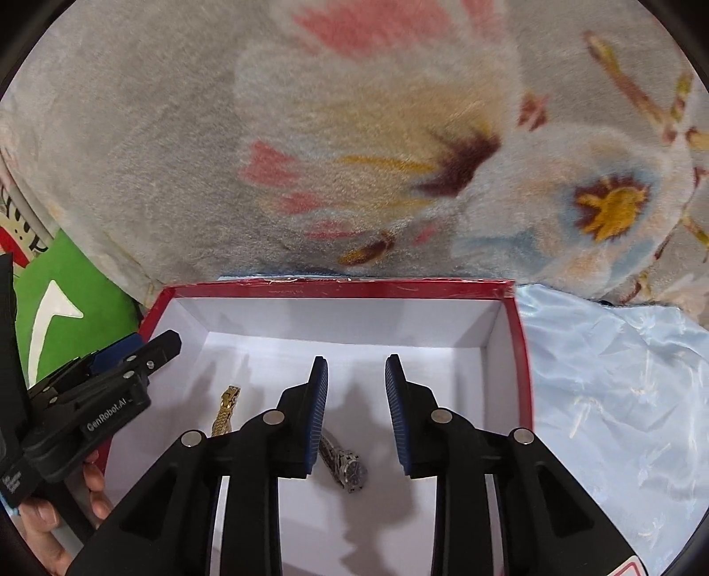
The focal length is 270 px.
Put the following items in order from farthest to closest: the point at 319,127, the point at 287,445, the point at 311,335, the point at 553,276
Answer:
the point at 311,335, the point at 553,276, the point at 319,127, the point at 287,445

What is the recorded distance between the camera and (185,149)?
0.475 feet

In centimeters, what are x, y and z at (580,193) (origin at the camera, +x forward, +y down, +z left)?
(12.3, -6.7, -14.4)

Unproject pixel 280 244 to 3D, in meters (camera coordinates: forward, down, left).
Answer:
(0.228, -0.046, 0.065)

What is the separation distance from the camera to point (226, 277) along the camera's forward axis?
28.6 centimetres

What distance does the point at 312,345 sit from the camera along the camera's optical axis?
0.873 ft

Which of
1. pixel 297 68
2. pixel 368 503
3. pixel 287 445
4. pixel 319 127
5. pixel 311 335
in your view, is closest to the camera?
pixel 287 445

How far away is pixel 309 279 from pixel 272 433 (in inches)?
5.40

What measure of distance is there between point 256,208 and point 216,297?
99 millimetres

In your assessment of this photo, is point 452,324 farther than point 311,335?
No

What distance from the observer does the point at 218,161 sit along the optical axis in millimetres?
154

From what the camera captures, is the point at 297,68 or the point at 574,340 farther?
the point at 574,340

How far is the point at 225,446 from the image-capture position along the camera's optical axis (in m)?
0.066

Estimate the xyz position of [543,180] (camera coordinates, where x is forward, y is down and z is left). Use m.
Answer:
(0.127, -0.071, -0.113)

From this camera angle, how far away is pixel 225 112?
0.121m

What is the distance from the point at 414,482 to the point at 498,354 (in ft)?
0.380

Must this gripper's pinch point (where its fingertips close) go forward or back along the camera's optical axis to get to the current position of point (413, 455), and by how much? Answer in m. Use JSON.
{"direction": "back", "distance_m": 0.063}

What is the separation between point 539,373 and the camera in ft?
0.609

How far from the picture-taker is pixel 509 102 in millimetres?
95

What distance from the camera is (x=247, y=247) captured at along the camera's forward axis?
0.782ft

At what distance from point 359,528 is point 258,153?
27.4 centimetres

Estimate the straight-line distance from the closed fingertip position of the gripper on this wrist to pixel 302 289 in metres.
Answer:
0.094

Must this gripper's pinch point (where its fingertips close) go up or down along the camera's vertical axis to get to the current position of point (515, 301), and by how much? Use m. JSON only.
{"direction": "up", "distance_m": 0.034}

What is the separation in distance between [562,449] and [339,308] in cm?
22.0

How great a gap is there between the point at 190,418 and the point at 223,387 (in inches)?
2.26

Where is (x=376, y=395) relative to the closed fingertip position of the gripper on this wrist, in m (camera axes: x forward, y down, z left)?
(0.094, 0.046, -0.016)
